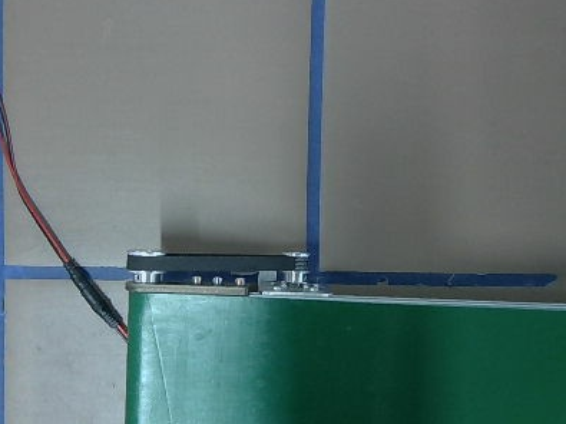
how much farther the spot at pixel (209, 0) is than the spot at pixel (168, 281): 7 centimeters
the spot at pixel (214, 169) depth estimate: 50 centimeters
the spot at pixel (168, 281)–the spot at pixel (295, 225) distance: 11 centimeters
the spot at pixel (214, 66) depth (from camera): 50 centimeters
range the spot at pixel (214, 169) to the spot at pixel (288, 171): 6 centimeters
the spot at pixel (295, 225) distance from viewpoint: 50 centimeters
the spot at pixel (288, 171) depth: 50 centimeters
measured depth of the spot at pixel (529, 139): 51 centimeters
